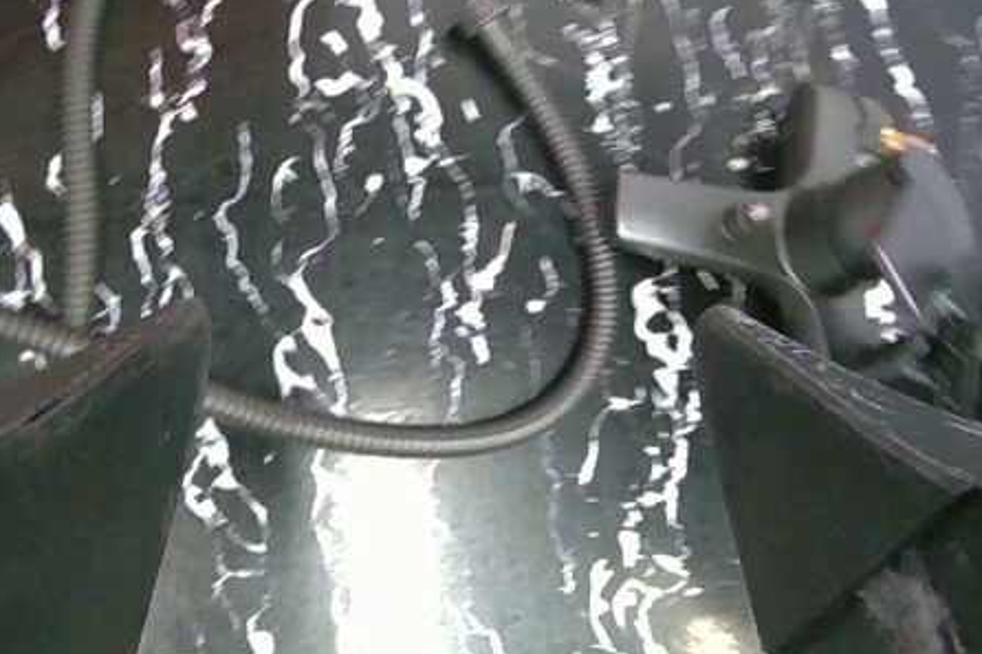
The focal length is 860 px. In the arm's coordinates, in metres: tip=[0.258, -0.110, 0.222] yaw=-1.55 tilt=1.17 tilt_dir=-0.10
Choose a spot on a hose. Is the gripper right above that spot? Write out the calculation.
Hose: at (249, 412)
Spot straight below the gripper: (306, 401)
Offset right in the image ~ -0.023 m
Offset up in the image ~ -0.006 m
Image right, in the arm's axes = (cos(yaw), sin(yaw)) = (cos(-1.55), sin(-1.55)) = (0.021, -1.000)
Image up, in the arm's axes = (-sin(yaw), cos(yaw)) = (1.000, 0.021)
Move = offset right * image right + offset up * image up = -0.023 * (0.021, -1.000) + (-0.006) * (1.000, 0.021) = (-0.006, 0.023) m
New position = tip + move = (0.258, -0.110) + (-0.006, 0.023) = (0.252, -0.087) m
Length of the move = sqrt((-0.006)**2 + 0.023**2) = 0.024 m
Lined up (within 0.02 m)? 0.024 >= 0.02, so no
